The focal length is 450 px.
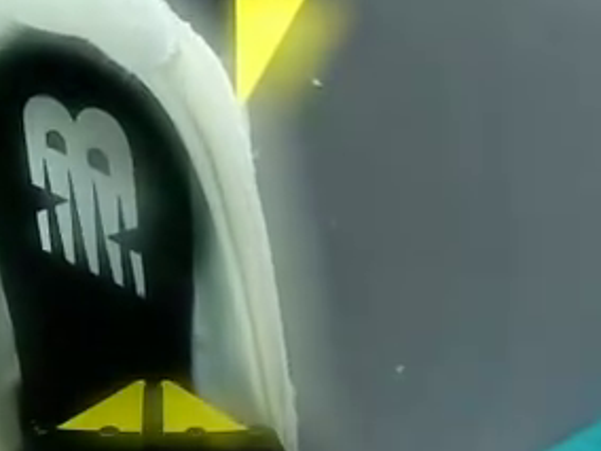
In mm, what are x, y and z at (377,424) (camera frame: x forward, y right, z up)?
(197, 42, -92)

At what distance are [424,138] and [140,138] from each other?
0.385ft

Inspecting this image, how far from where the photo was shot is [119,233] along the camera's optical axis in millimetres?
106

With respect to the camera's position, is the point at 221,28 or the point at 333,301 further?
the point at 333,301

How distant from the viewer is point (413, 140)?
6.86 inches

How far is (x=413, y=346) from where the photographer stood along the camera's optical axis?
7.57 inches

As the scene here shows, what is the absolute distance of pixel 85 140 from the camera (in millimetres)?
96

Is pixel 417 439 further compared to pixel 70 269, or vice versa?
pixel 417 439

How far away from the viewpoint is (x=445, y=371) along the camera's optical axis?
200mm

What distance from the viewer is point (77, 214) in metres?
0.10

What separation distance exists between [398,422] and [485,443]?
0.234ft

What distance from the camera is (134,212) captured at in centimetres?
10.6

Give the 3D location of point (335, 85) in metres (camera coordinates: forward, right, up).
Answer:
(0.163, 0.015, 0.051)

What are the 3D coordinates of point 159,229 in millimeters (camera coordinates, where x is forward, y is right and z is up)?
(108, -35, -1)

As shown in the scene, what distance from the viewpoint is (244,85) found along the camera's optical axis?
0.12 m

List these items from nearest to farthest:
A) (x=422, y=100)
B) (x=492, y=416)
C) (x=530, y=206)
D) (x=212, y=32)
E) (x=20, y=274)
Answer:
(x=20, y=274)
(x=212, y=32)
(x=422, y=100)
(x=530, y=206)
(x=492, y=416)

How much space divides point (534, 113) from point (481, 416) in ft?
0.50

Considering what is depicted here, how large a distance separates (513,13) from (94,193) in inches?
7.70

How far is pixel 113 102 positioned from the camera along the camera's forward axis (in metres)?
0.10

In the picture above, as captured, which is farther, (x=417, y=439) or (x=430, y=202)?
(x=417, y=439)

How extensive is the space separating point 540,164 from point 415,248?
0.264 feet

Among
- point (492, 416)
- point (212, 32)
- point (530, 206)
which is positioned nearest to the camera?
point (212, 32)
